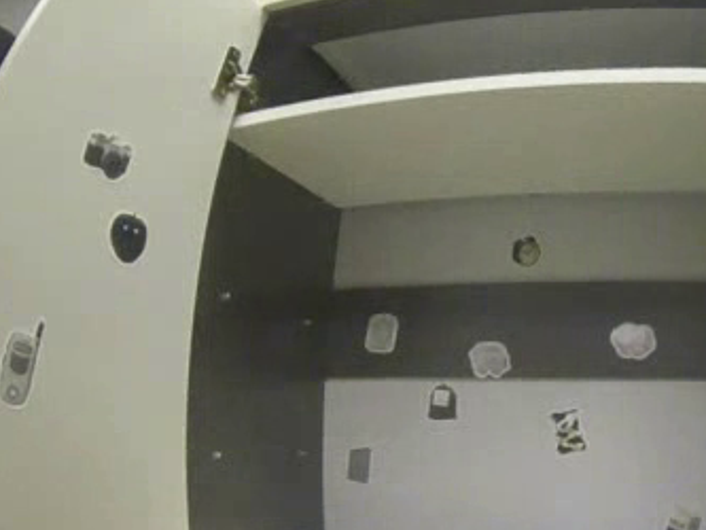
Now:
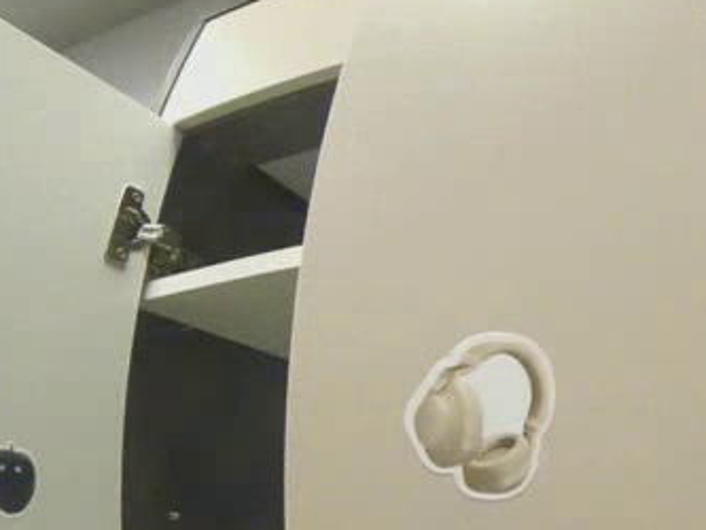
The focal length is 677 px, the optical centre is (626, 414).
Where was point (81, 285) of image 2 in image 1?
[193, 111]
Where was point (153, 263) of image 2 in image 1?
[241, 103]
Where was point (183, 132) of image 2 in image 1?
[269, 12]
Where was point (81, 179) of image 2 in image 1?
[199, 36]
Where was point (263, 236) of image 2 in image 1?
[313, 100]
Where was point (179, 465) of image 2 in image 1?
[236, 260]
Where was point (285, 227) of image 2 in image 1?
[327, 97]
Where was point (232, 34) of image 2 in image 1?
out of view
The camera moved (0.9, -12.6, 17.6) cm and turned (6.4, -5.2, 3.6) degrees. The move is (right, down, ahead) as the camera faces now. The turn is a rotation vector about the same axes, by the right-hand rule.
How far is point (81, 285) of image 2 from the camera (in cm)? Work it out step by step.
Match in image 1: (193, 111)
Lens distortion: too large to triangulate
Depth ≈ 33.0 cm
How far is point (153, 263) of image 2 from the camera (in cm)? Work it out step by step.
Match in image 1: (241, 103)
Lens distortion: too large to triangulate
Depth ≈ 39.8 cm
